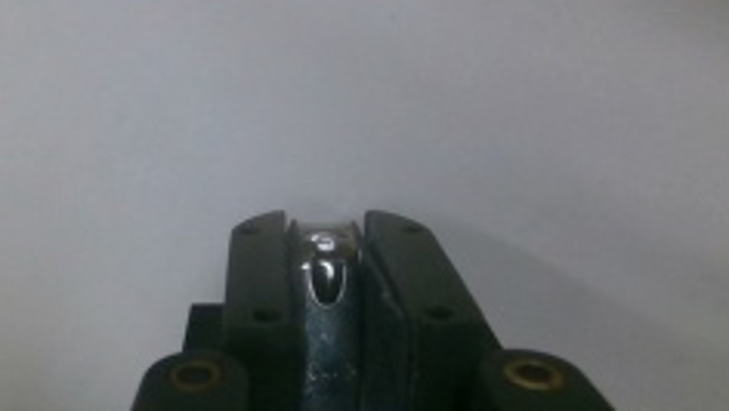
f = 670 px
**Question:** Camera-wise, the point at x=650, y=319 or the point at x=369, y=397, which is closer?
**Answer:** the point at x=369, y=397

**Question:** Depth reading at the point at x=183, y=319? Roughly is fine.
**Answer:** 11 centimetres

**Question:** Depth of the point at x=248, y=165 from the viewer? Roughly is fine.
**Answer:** 13 centimetres

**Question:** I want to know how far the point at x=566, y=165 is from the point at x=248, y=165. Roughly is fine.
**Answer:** 6 centimetres

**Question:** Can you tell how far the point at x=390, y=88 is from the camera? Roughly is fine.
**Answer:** 13 centimetres

